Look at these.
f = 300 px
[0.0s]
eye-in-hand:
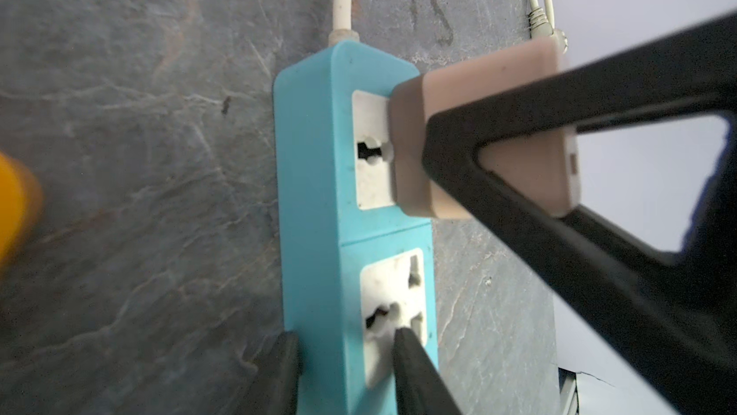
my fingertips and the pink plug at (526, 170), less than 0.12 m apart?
yes
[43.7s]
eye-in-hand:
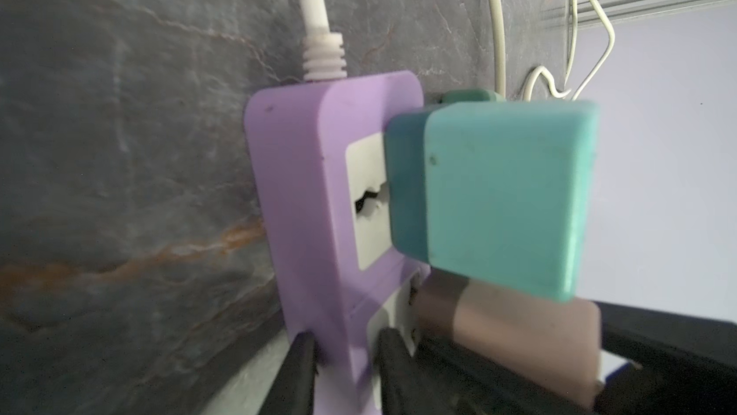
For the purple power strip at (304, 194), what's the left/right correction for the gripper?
Maybe 0.008 m left.
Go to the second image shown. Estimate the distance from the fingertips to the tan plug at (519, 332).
My estimate: 0.052 m.
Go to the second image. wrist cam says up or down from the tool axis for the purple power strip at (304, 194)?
Direction: up.
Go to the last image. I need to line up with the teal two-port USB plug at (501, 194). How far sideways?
About 0.036 m right, I think.
